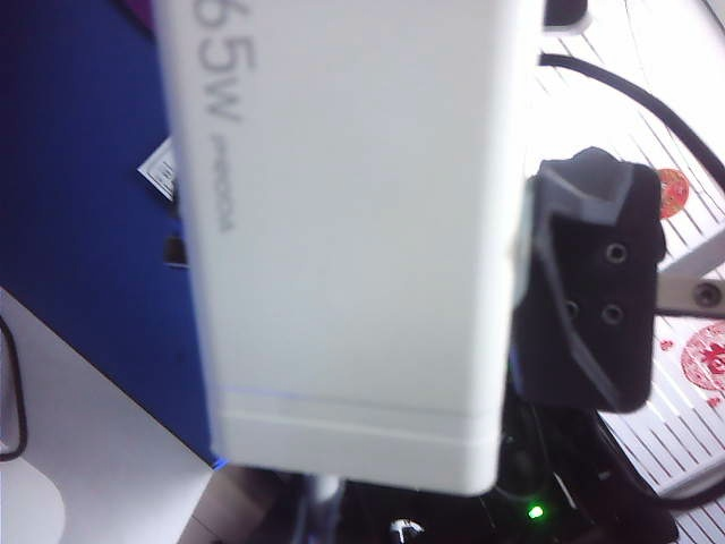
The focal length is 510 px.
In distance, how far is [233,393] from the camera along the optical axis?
76mm

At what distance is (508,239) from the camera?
63 millimetres

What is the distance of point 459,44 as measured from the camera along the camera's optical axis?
0.054 metres

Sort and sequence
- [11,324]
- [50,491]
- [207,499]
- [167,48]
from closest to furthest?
[167,48], [50,491], [11,324], [207,499]

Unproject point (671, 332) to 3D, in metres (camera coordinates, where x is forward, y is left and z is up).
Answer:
(1.858, -1.074, -0.213)

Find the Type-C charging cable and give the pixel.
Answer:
(320,499)

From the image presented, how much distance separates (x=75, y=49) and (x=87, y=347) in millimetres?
341

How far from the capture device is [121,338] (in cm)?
62.5

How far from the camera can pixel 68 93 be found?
52.1cm

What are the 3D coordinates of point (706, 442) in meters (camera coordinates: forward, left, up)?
(1.995, -1.292, -0.655)

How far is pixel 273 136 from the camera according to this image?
6.1 cm

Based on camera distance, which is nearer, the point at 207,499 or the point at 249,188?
the point at 249,188

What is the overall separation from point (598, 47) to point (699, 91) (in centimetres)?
35.5

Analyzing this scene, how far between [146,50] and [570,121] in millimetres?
1530

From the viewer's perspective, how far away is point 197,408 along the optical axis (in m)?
0.654

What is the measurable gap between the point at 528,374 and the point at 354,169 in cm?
10.0

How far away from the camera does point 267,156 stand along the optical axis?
6.2cm

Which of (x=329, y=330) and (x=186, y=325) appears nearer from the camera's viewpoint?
(x=329, y=330)
